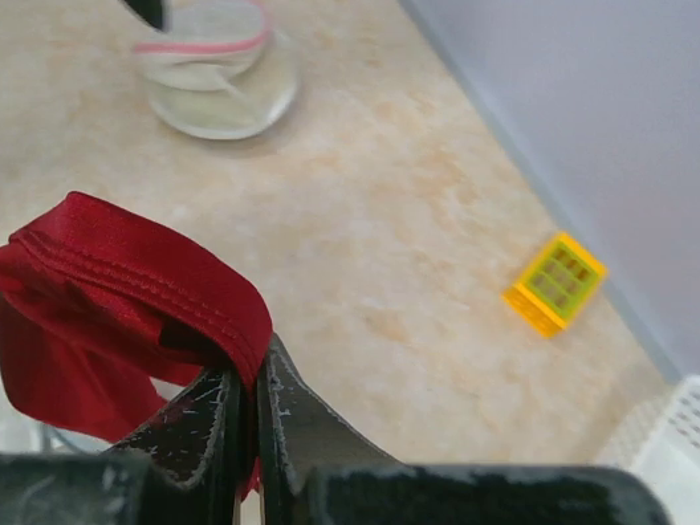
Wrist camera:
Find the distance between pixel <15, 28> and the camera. 61 centimetres
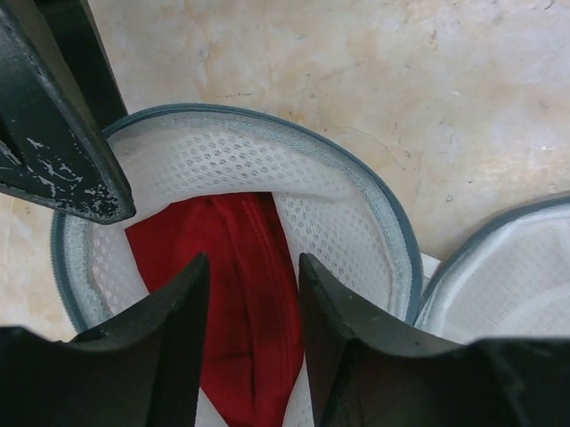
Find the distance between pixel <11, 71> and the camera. 9 centimetres
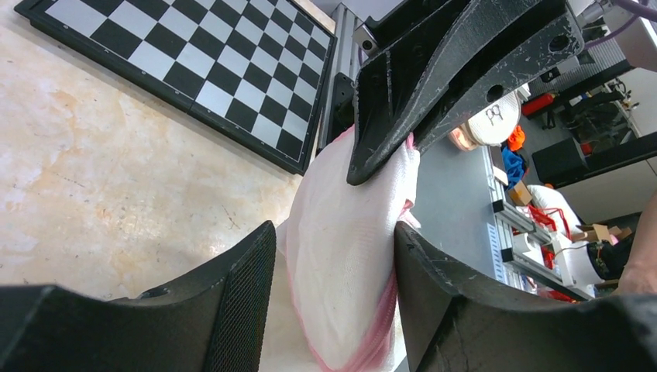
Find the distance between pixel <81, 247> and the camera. 27 centimetres
